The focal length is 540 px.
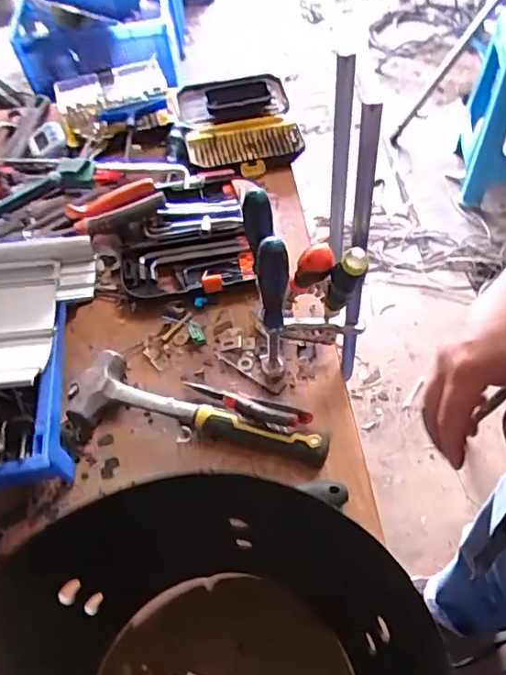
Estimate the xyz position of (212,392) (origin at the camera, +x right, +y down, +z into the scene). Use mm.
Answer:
(-45, 71, 630)

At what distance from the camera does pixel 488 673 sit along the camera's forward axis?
40.48 inches

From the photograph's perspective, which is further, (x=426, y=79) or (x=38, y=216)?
(x=426, y=79)

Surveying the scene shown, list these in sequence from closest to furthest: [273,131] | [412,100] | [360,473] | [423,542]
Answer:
[360,473] < [273,131] < [423,542] < [412,100]

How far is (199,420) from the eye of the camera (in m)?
0.604

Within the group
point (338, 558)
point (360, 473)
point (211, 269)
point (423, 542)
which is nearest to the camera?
point (338, 558)

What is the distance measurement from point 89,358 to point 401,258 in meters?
1.138

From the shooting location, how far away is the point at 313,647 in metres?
0.472

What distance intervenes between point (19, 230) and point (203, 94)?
0.373 m

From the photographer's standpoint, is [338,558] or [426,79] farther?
[426,79]

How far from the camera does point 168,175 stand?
2.798 ft

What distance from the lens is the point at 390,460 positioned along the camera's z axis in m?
1.215

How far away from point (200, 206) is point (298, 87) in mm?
1546

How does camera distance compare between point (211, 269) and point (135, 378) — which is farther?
point (211, 269)

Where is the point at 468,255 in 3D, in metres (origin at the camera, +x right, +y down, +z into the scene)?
(0.622, -0.219, 1.534)

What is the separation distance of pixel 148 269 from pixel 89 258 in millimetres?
113

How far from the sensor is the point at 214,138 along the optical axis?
89.0 centimetres

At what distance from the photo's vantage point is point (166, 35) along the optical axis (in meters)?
1.977

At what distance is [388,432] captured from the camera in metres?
1.236

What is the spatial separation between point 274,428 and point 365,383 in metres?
0.840

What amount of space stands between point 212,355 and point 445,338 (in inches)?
35.90

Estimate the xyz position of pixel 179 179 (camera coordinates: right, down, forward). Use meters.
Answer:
(-0.104, -0.223, 0.841)

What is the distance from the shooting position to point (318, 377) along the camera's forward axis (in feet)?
2.125
